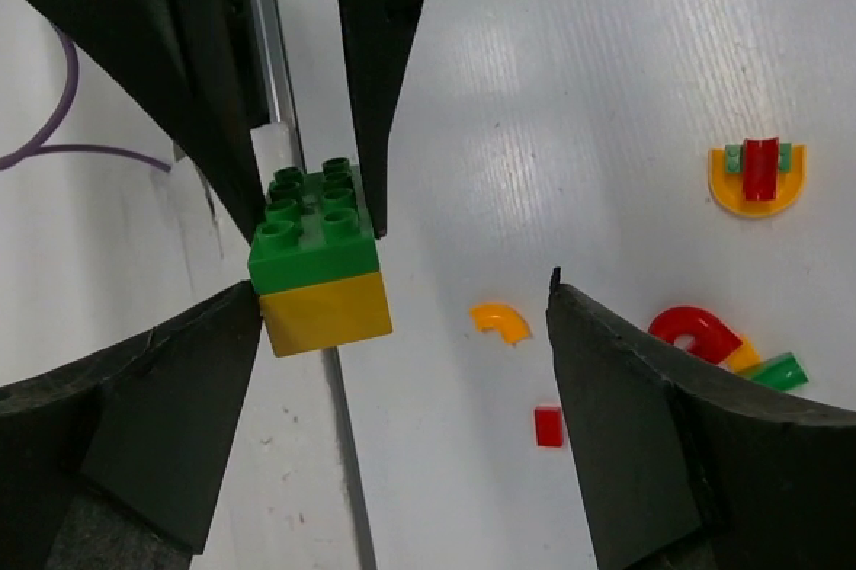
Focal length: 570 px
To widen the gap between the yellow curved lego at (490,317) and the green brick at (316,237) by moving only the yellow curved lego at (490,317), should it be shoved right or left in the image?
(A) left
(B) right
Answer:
(B)
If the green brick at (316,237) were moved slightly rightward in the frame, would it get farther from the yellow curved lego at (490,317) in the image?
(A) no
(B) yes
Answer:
(A)
